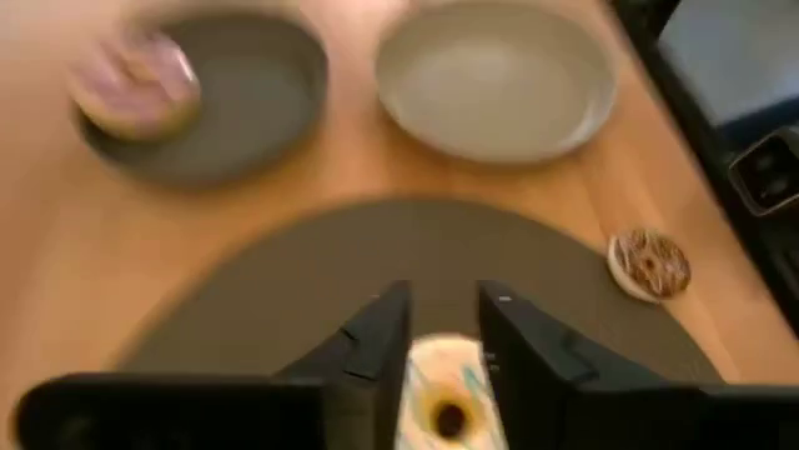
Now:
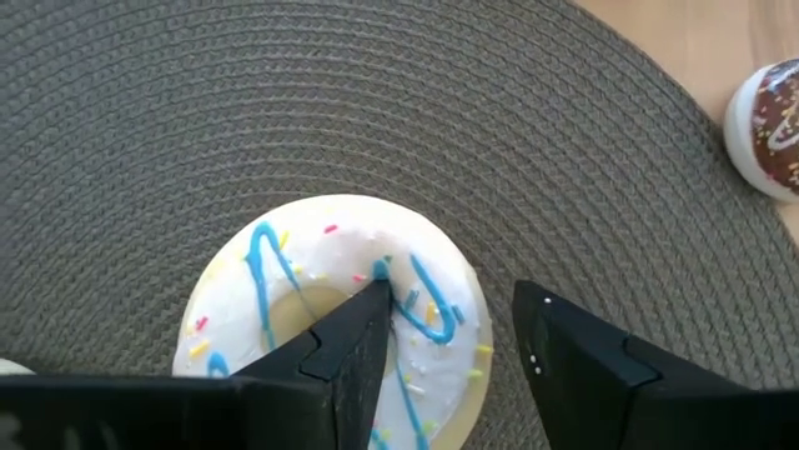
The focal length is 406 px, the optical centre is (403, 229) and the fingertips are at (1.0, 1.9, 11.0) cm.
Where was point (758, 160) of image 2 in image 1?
[628, 278]
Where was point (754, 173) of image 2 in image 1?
[627, 284]
